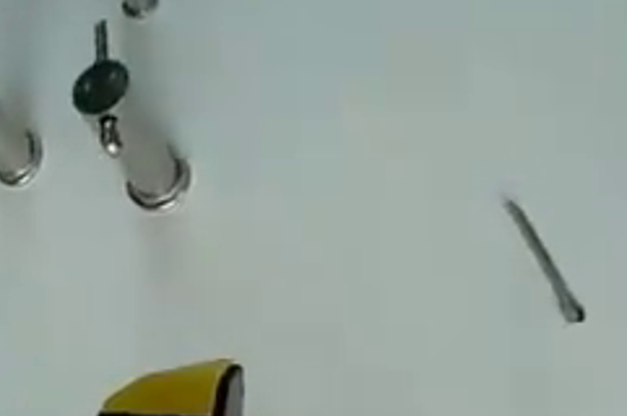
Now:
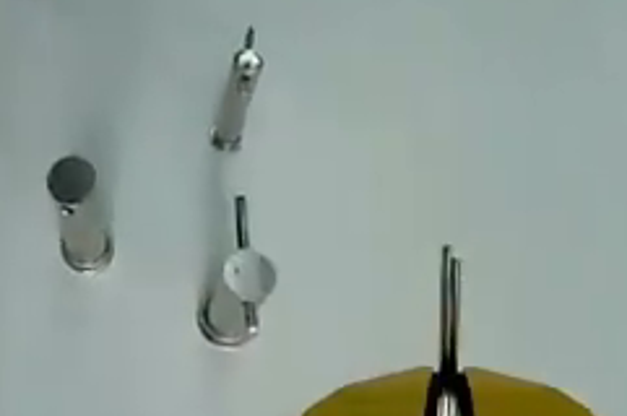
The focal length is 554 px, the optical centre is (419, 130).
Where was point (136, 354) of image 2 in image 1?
[75, 247]
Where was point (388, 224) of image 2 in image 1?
[334, 24]
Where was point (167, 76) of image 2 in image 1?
out of view
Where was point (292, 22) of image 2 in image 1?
out of view
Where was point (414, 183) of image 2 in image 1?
out of view
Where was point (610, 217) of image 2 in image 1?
out of view
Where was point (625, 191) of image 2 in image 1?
out of view
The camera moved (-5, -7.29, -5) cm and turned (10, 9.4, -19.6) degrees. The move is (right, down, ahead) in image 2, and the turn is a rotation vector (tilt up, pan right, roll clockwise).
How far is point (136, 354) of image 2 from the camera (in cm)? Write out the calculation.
In image 1: (75, 247)
Lens distortion: too large to triangulate
Depth by eye ≈ 19.6 cm
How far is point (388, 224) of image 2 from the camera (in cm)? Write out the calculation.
In image 1: (334, 24)
Lens distortion: small
Corrected for the turn = (334, 24) rotated by (-10, -9.4, 19.6) degrees = (268, 80)
Shift in y = 80 - 224 = -144 px
Pixels from centre = 80 - 130 = -50 px
Depth = (focal length × move down - pixels from centre × move ahead) / shift = (554 × (-7.29) - (-50) × (-5)) / (-144) = (-4038.66 - 250) / (-144) = -4288.66 / (-144) = 29.8 cm
